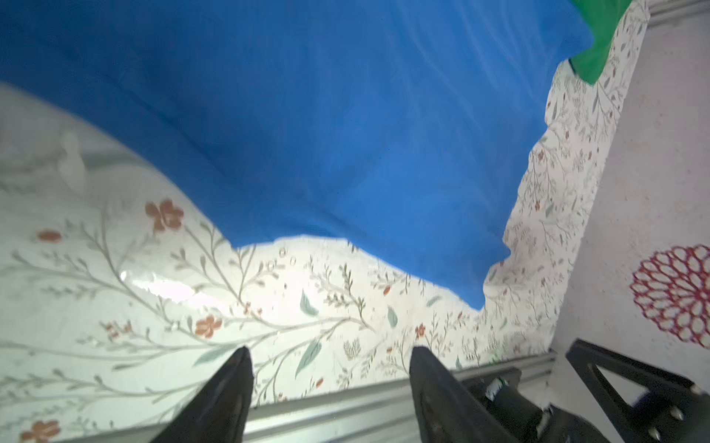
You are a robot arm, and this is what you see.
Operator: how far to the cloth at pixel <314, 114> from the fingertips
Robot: 5.9 inches
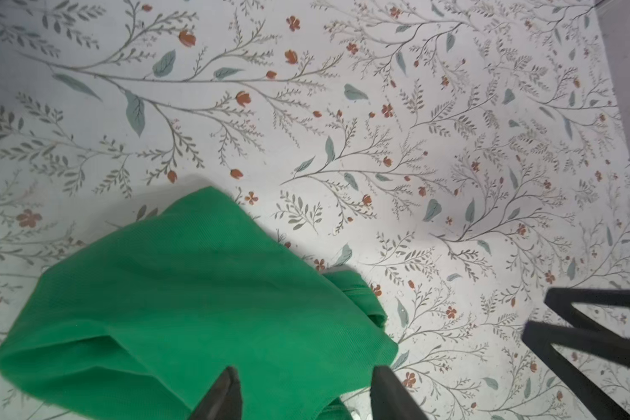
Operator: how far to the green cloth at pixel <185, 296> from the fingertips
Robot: 5.4 inches
